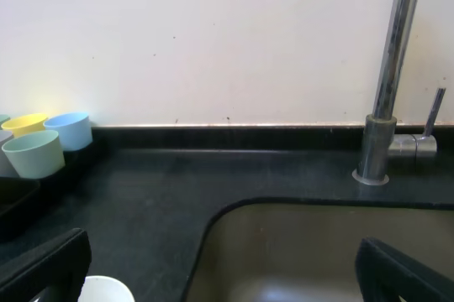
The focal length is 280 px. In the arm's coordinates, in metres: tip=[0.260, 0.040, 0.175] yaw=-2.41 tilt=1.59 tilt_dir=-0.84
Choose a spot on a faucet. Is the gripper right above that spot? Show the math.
Faucet: pixel (382, 109)
Spot straight below the gripper: below the picture
Error right in the picture ≈ 0.190 m
Error up in the picture ≈ 0.263 m
Picture right, in the arm's axes = (cos(yaw), sin(yaw)) = (cos(-2.41), sin(-2.41)) = (-0.744, -0.668)
Picture up, in the arm's axes = (-sin(yaw), cos(yaw)) = (0.668, -0.744)
Move = error right * picture right + error up * picture up = 0.190 * (-0.744, -0.668) + 0.263 * (0.668, -0.744) = (0.034, -0.323) m
Target = tip + move = (0.260, 0.040) + (0.034, -0.323) = (0.294, -0.283) m
Distance to move = sqrt(0.034^2 + (-0.323)^2) = 0.325 m
Lined up (within 0.02 m)? 0.325 >= 0.02, so no
